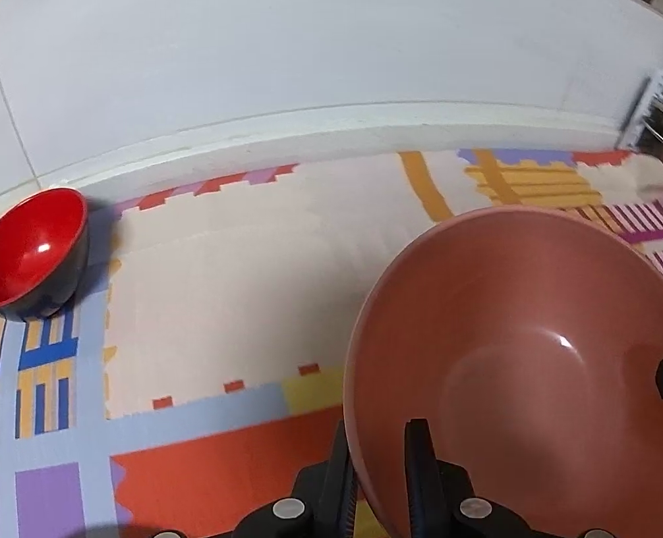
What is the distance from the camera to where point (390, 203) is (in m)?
0.352

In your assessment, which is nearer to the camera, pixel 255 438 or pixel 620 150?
pixel 255 438

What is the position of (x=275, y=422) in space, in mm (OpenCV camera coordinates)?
(-34, 89, 225)

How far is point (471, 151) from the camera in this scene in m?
0.407

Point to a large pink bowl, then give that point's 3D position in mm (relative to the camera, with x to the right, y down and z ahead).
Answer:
[532,382], at (75, 41, 133)

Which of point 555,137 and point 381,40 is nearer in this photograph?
point 381,40

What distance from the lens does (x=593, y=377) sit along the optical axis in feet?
0.419

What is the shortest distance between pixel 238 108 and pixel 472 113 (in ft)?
0.784

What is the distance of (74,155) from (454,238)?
341 millimetres

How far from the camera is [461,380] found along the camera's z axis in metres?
0.135

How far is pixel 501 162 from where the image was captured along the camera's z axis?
1.332 ft

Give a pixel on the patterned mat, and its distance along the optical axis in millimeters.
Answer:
(203,303), 280 millimeters

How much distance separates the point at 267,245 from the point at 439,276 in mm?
205

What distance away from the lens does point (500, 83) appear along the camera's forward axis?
0.378 meters

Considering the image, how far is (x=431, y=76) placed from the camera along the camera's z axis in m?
0.358

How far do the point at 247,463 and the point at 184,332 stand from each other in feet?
0.334

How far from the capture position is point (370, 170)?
37.4cm

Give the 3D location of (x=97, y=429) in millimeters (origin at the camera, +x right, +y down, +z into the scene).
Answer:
(-155, 95, 216)

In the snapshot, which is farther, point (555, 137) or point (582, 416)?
point (555, 137)

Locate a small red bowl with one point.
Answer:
[28,254]
